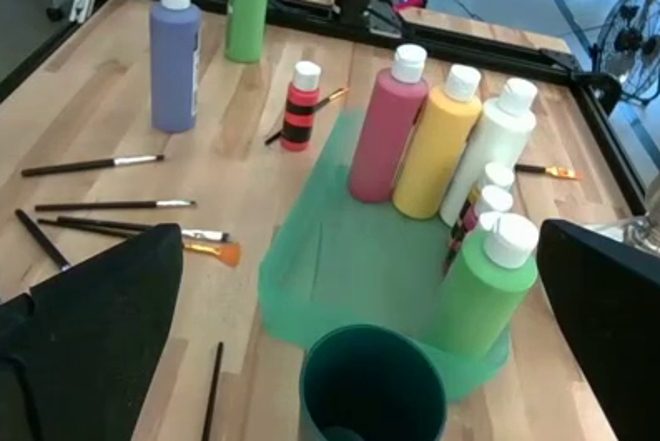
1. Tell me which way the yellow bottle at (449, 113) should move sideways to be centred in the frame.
Left
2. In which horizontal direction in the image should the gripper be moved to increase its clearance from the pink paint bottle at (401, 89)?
Left
